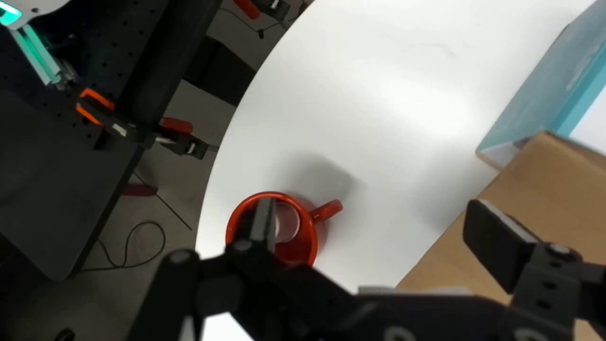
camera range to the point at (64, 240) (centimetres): 39.7
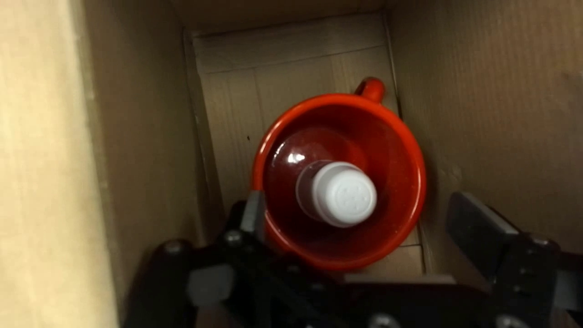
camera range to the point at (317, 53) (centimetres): 25.6
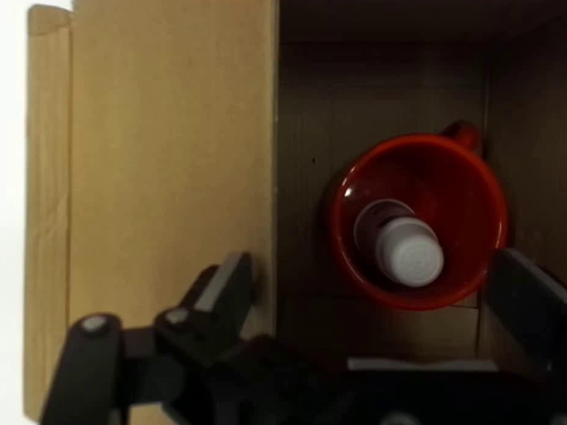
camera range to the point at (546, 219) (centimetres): 24.8
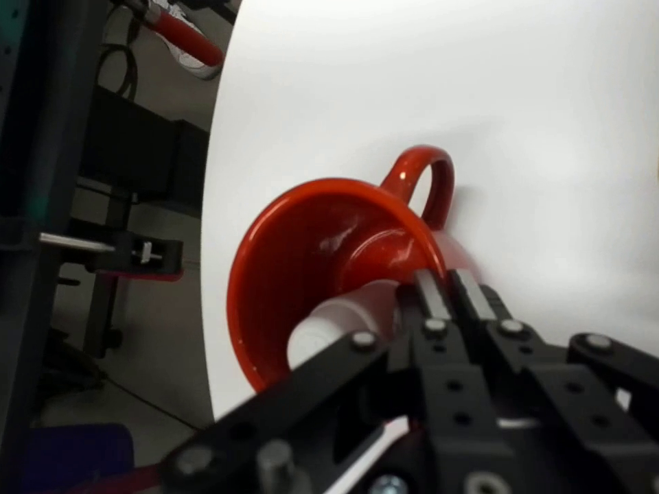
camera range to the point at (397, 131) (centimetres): 27.4
